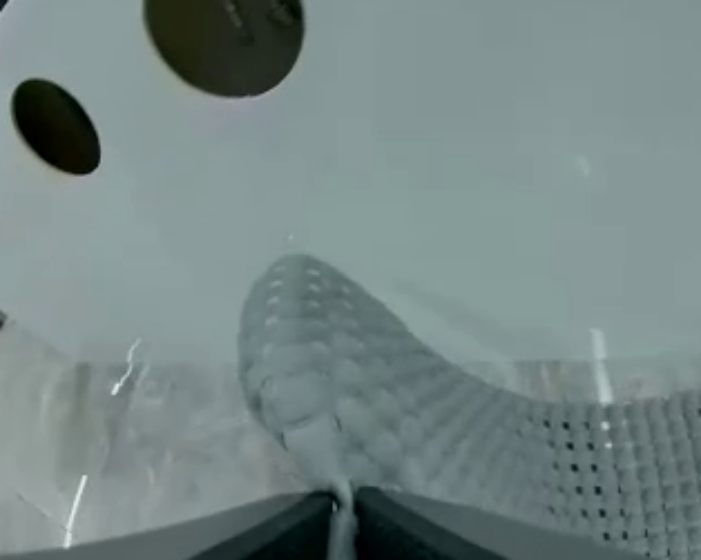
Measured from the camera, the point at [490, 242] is 0.280 m away.
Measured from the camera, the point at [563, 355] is 0.385 m away.
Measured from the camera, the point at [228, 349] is 0.538 m away.
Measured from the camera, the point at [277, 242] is 0.325 m away.
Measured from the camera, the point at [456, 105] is 0.201 m away.
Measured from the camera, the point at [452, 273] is 0.318 m away.
